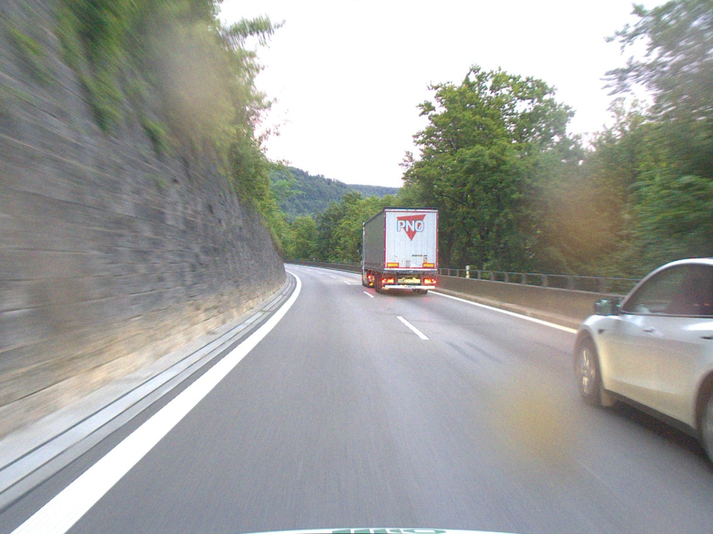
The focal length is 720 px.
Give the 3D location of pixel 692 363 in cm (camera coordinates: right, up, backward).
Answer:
(272, -75, -585)

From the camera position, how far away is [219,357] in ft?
38.0

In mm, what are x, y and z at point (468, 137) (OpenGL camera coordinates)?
(9161, 10114, -58752)

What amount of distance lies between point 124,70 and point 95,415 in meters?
7.50

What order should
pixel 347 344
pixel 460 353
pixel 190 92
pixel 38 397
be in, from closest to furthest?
pixel 38 397 < pixel 460 353 < pixel 347 344 < pixel 190 92

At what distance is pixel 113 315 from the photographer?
915 centimetres

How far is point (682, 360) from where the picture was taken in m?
6.00

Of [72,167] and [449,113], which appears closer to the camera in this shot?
[72,167]

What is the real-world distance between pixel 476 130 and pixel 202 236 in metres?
53.0

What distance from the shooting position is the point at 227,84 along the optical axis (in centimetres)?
1582

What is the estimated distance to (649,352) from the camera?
21.8ft

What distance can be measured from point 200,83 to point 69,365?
33.0ft

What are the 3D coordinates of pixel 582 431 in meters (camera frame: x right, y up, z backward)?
(2.08, -1.45, -6.65)

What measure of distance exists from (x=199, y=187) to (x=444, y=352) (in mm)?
8362

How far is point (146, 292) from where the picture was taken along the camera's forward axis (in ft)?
35.5

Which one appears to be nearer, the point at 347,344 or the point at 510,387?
the point at 510,387

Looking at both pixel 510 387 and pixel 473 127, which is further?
pixel 473 127

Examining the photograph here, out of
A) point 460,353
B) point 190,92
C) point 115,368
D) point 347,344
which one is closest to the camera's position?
point 115,368

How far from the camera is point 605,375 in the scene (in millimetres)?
7716

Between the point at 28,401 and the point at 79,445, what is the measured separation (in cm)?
79

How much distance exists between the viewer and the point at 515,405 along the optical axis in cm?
791

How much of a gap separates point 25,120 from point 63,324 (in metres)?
2.15

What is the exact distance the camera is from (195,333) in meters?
13.6
